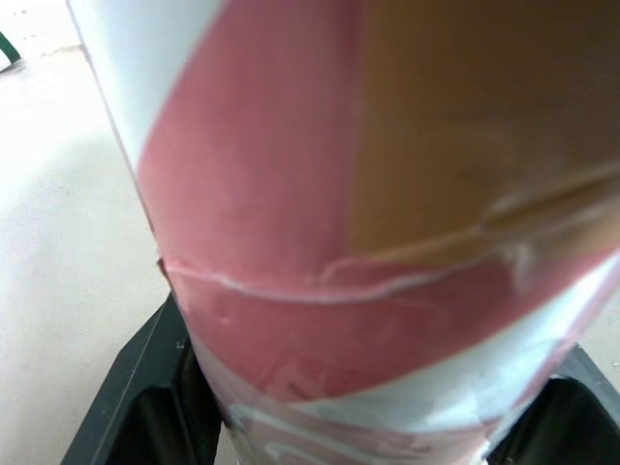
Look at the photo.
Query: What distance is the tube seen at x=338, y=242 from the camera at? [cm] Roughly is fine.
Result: 5
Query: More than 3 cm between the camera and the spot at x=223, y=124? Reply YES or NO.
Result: YES
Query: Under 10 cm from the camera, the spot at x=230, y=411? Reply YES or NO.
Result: YES
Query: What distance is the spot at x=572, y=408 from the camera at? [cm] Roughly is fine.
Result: 6
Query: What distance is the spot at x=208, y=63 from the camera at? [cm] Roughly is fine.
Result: 5
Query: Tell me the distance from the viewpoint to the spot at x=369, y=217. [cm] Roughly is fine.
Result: 5
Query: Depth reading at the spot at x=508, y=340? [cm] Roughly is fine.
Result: 6
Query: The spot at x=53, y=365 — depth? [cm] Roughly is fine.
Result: 11
